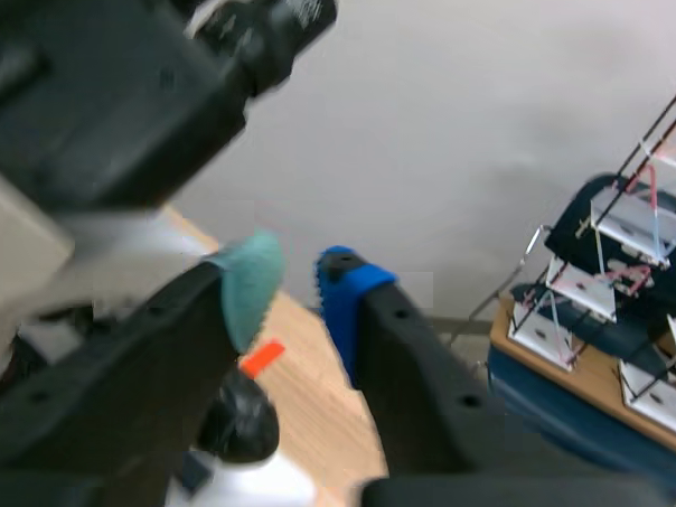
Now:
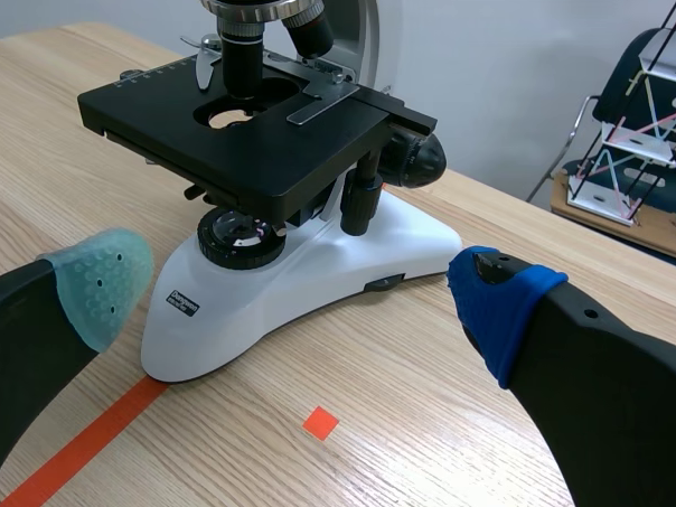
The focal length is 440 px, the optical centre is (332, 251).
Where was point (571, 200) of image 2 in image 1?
[512, 335]
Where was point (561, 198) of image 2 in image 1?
[502, 330]
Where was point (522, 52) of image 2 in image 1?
[483, 168]
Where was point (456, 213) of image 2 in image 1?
[338, 414]
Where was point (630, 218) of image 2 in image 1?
[569, 363]
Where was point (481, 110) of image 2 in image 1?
[438, 216]
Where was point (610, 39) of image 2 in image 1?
[570, 170]
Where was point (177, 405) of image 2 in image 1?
out of view
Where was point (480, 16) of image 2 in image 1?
[444, 129]
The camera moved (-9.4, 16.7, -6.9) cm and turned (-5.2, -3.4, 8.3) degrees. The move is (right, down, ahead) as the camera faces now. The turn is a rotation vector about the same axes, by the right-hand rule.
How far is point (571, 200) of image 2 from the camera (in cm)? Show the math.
In image 1: (512, 335)
Lens distortion: small
Corrected for the turn = (512, 335) rotated by (5.2, 3.4, -8.3) degrees = (549, 267)
Shift in y = 267 - 200 = 67 px
Pixels from centre = 267 - 251 = 16 px
Depth = (focal length * move down - pixels from centre * move ahead) / shift = (440 * 16.7 - 16 * (-6.9)) / 67 = (7348 - (-110.4)) / 67 = 7458.4 / 67 = 111.3 cm
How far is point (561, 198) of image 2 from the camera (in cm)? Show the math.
In image 1: (502, 330)
Lens distortion: small
Corrected for the turn = (502, 330) rotated by (5.2, 3.4, -8.3) degrees = (538, 263)
Shift in y = 263 - 198 = 65 px
Pixels from centre = 263 - 251 = 12 px
Depth = (focal length * move down - pixels from centre * move ahead) / shift = (440 * 16.7 - 12 * (-6.9)) / 65 = (7348 - (-82.8)) / 65 = 7430.8 / 65 = 114.3 cm
